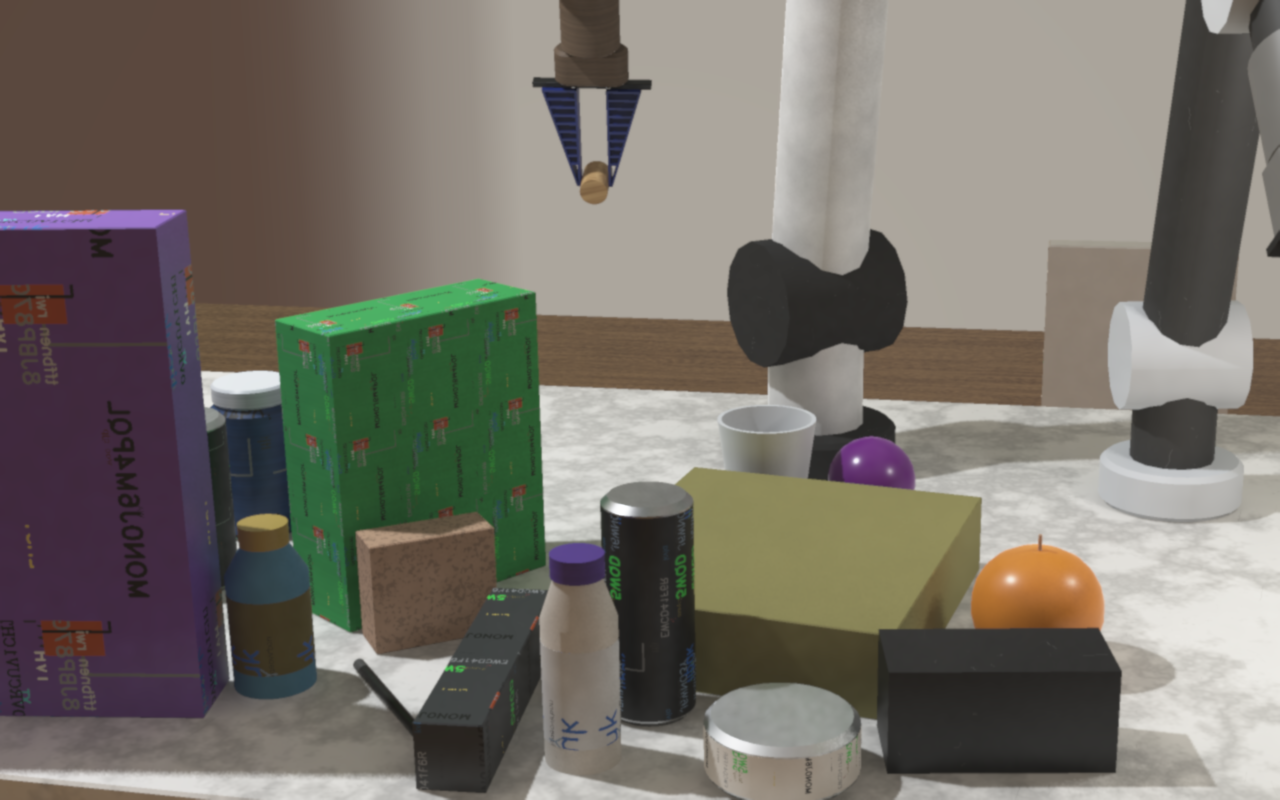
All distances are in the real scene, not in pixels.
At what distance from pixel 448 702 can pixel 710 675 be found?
0.172 m

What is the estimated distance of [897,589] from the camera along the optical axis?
1.073 meters

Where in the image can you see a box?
(819, 577)

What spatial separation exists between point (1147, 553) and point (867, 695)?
342 millimetres

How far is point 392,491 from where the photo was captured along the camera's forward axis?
1.163m

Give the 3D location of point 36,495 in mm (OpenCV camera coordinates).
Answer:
(-344, 54, 1014)

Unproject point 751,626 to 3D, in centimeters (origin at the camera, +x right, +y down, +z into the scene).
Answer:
(6.5, 13.2, 104.1)

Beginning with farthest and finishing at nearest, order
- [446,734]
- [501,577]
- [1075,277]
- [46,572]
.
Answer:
[1075,277]
[501,577]
[46,572]
[446,734]

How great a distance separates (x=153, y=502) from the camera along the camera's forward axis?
1.010 metres

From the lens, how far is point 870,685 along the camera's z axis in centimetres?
102.2

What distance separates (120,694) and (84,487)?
12.9 centimetres

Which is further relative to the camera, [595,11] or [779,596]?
[595,11]

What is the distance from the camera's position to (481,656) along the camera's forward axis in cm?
102.7

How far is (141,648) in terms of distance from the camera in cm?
103.6

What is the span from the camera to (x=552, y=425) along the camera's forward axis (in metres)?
1.598

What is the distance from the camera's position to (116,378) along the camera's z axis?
3.250 ft

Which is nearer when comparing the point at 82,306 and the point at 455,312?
the point at 82,306

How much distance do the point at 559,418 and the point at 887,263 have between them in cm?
35.9
